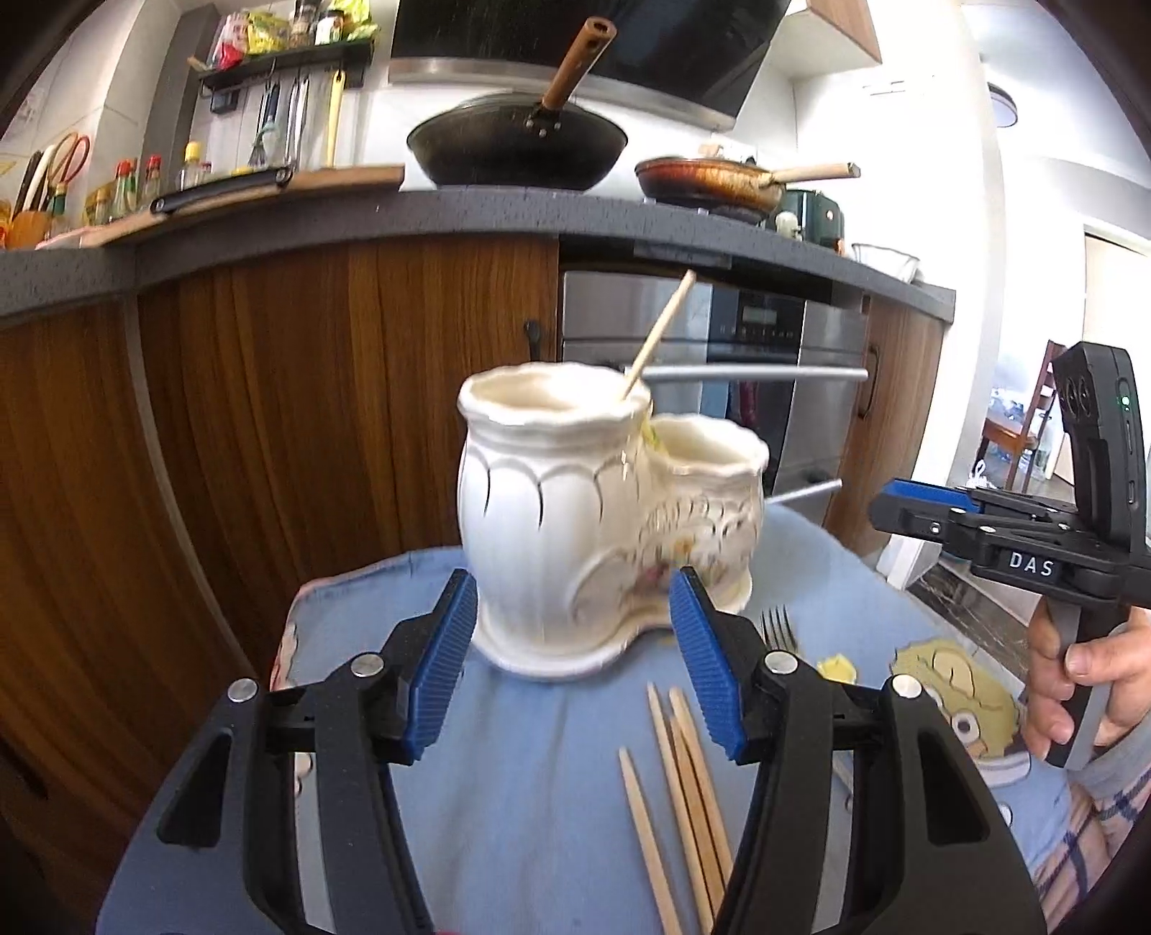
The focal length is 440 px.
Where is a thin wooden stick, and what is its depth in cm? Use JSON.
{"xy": [649, 842], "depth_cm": 13.5}
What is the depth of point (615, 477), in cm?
17.7
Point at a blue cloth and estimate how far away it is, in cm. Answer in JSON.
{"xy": [517, 823], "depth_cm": 14.2}
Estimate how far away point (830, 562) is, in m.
0.320
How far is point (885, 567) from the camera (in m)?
1.068
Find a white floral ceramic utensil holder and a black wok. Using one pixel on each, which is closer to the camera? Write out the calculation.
White floral ceramic utensil holder: pixel (577, 517), depth ~ 17.3 cm
Black wok: pixel (509, 137), depth ~ 46.9 cm
Comparison: 17.3 < 46.9
Closer: white floral ceramic utensil holder
